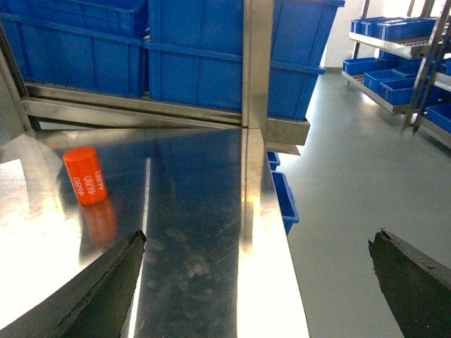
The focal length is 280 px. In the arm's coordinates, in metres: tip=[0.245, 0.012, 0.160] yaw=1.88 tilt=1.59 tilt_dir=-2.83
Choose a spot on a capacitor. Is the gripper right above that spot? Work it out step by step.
Capacitor: at (86, 176)
Spot straight below the gripper: below the picture
Error right in the picture ~ -0.234 m
Error up in the picture ~ 0.295 m
Picture right, in the arm's axes = (cos(yaw), sin(yaw)) = (cos(1.88), sin(1.88)) = (-0.304, 0.953)
Picture up, in the arm's axes = (-sin(yaw), cos(yaw)) = (-0.953, -0.304)
Move = error right * picture right + error up * picture up = -0.234 * (-0.304, 0.953) + 0.295 * (-0.953, -0.304) = (-0.210, -0.313) m
Target = tip + move = (0.245, 0.012) + (-0.210, -0.313) = (0.035, -0.301) m
Distance to move = sqrt((-0.210)**2 + (-0.313)**2) = 0.377 m
Lined up (within 0.02 m)? 0.377 >= 0.02, so no
